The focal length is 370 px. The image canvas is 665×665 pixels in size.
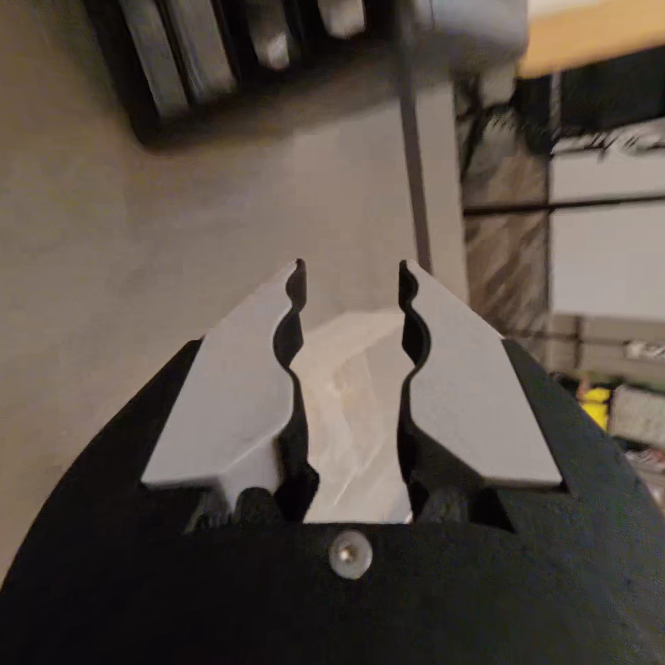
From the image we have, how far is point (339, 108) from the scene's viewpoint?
0.233 metres

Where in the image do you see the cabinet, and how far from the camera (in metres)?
[223,1], 0.165 metres

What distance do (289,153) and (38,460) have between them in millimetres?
304

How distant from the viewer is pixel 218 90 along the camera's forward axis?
18.2 centimetres

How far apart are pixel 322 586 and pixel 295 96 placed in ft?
0.601

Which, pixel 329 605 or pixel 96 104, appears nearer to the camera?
pixel 329 605

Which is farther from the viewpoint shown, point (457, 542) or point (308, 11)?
point (308, 11)

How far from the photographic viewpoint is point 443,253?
631 mm

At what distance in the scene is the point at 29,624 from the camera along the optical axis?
0.172 ft

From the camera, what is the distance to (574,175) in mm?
3600

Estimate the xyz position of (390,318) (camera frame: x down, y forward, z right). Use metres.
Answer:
(-0.017, 0.369, 0.062)

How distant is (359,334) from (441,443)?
0.273m

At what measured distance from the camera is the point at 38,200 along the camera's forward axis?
21.9 centimetres

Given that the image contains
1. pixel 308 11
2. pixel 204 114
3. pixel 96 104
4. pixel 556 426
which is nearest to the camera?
pixel 556 426

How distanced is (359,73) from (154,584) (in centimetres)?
16.7

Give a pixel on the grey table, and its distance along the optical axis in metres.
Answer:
[57, 239], 0.229 metres

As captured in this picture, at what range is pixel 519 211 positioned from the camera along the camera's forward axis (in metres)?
1.833

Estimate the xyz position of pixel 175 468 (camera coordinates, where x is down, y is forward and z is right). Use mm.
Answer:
(23, 68, -26)

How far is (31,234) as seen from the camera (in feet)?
0.723
